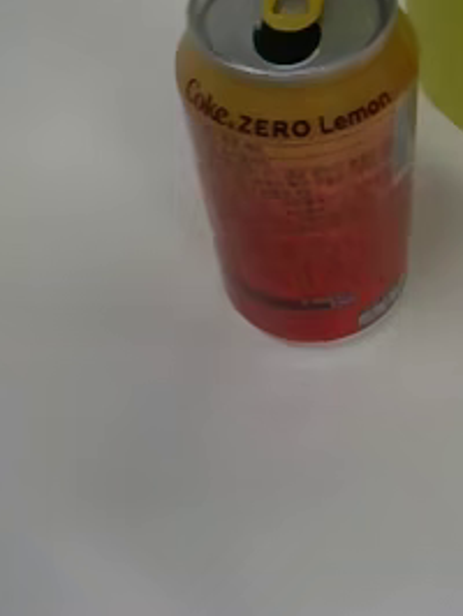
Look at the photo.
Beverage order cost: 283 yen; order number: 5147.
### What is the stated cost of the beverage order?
283 yen

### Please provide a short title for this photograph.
Opened Lemon Cola on White

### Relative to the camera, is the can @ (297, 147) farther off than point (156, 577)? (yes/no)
No.

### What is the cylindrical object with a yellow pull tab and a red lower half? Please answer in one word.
Can

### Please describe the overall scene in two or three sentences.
An opened Coke Zero Lemon can, coloured yellow at the top and red below, stands upright on a plain white surface. Part of a yellow-green object is visible at the upper right edge. The rest of the surface in view is empty, and the image is somewhat blurry.

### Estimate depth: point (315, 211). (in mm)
246

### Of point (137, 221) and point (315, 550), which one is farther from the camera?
point (137, 221)

